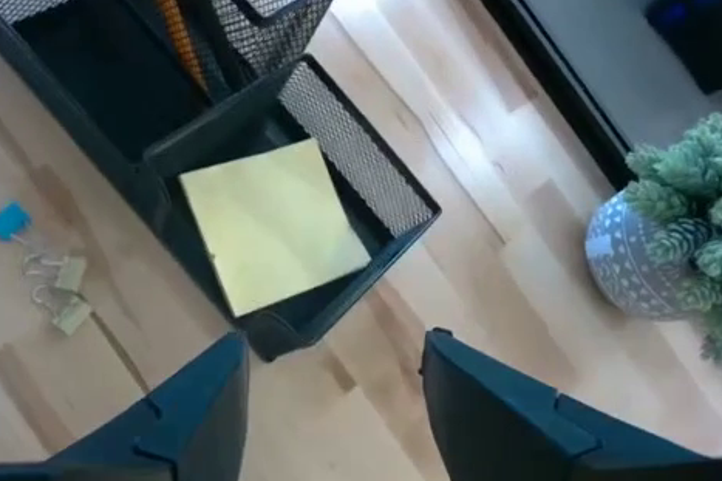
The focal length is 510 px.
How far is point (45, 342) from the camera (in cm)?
21.6
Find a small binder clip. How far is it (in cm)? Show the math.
Position in the image: (70, 310)
Edges: (41, 285), (80, 323)
Size in pixels = √((80 − 41)² + (323 − 285)²) = 54 px
Actual size ≈ 2.4 cm
Depth = focal length × actual size / size in pixels = 510 × 2.4 / 54 = 22.7 cm
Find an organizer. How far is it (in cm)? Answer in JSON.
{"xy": [82, 42], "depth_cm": 25.6}
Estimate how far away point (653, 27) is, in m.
2.121
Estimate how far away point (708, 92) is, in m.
2.125
